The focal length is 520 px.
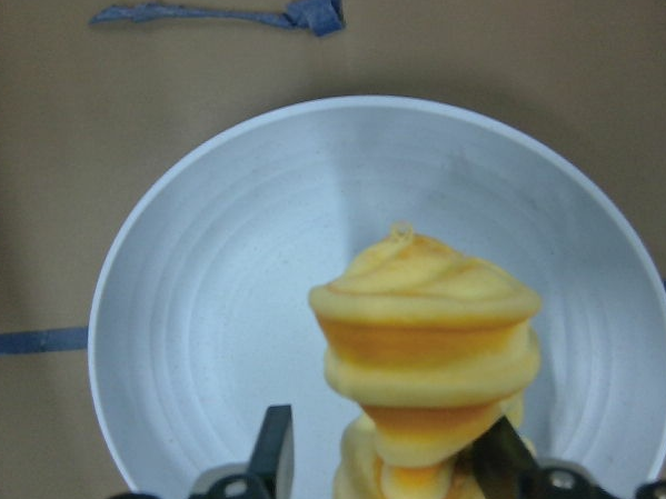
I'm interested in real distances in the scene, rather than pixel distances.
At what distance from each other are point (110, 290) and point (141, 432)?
0.199ft

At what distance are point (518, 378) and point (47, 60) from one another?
0.191 m

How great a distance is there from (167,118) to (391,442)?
5.31 inches

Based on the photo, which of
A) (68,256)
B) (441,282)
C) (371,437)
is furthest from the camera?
(68,256)

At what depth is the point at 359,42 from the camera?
0.173 meters

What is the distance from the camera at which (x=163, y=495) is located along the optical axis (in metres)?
0.205

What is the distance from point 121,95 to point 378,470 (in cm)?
15.5

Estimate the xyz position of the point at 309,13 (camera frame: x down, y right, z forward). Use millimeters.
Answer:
(-78, -8, 171)

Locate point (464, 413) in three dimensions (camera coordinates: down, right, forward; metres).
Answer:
(0.042, 0.034, 0.132)

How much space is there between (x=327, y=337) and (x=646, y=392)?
0.376 ft

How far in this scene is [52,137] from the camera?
0.645 ft

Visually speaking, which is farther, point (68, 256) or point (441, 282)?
point (68, 256)

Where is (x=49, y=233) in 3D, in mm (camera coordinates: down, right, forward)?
(-6, -113, 208)

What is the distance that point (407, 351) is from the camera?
0.431 feet

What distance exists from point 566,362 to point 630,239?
55mm

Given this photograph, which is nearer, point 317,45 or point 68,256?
point 317,45

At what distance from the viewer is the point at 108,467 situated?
0.235 meters

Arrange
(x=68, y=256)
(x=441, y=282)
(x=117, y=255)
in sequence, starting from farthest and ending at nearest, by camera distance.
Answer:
(x=68, y=256), (x=117, y=255), (x=441, y=282)

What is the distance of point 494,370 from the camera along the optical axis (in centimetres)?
13.2

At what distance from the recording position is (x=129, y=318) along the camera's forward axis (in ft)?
0.634

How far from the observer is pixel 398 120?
15.9 centimetres

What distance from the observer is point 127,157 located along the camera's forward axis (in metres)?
0.195
